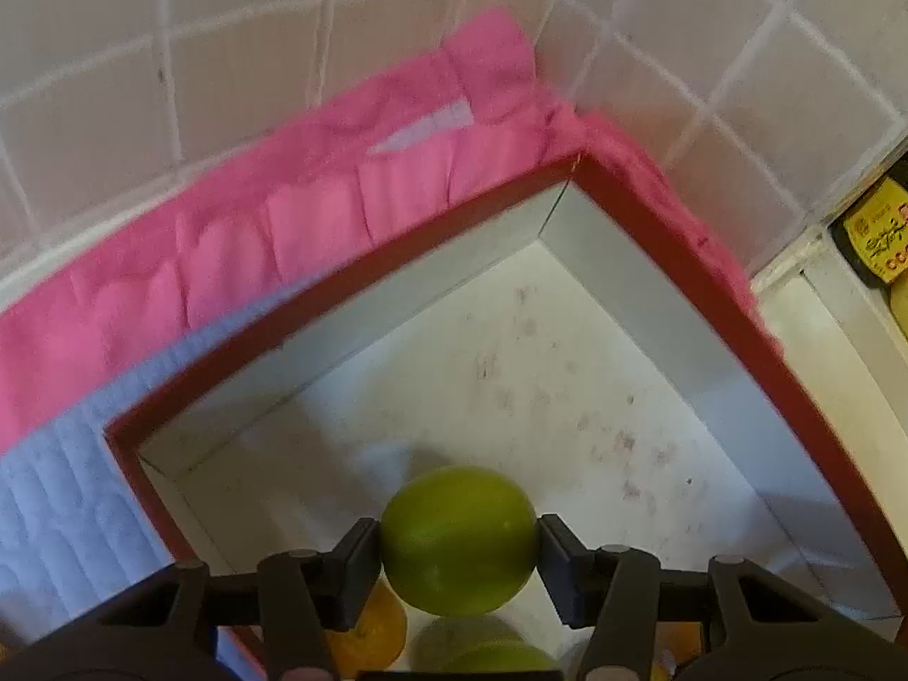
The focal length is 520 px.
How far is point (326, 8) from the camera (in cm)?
16.8
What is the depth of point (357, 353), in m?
0.212
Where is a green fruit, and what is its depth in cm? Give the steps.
Position in the image: (457, 531)
Edges: (380, 540), (536, 540)
Size in the image = 536 - 380 = 156 px
Actual size ≈ 4.1 cm
Depth = focal length * actual size / size in the image = 520 * 4.1 / 156 = 13.7 cm
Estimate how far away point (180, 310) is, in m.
0.189
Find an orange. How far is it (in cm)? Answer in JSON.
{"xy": [371, 644], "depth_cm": 14.8}
